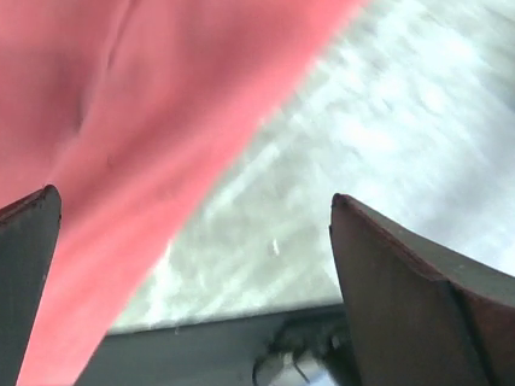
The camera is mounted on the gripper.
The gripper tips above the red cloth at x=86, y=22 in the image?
no
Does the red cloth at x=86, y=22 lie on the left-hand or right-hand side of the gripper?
left
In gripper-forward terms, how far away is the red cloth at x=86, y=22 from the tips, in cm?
7.2
